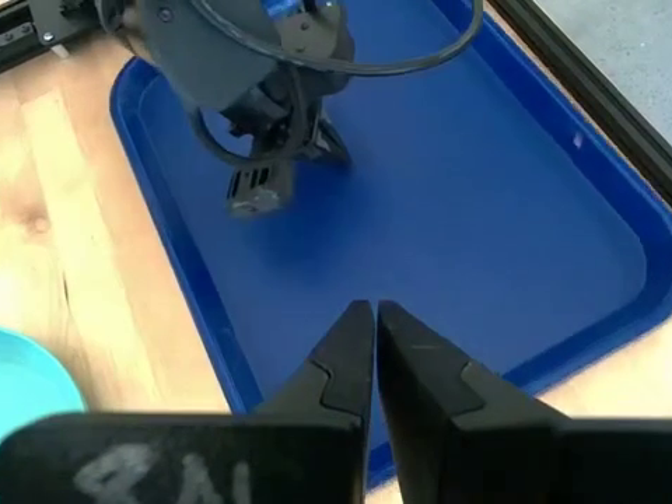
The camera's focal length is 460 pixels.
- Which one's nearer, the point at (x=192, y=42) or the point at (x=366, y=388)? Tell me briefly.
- The point at (x=366, y=388) is nearer the lens.
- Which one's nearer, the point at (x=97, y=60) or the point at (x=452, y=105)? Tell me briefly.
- The point at (x=452, y=105) is nearer the lens.
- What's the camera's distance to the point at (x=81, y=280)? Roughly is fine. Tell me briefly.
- I'd estimate 16 inches.
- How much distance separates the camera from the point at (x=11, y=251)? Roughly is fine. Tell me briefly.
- Close to 17 inches.
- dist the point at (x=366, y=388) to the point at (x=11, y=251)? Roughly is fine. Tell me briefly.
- 19 inches or so.
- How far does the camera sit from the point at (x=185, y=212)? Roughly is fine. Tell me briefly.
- The point at (x=185, y=212) sits about 16 inches away.
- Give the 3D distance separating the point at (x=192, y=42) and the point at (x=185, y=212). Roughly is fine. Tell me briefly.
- I'd say 8 inches.
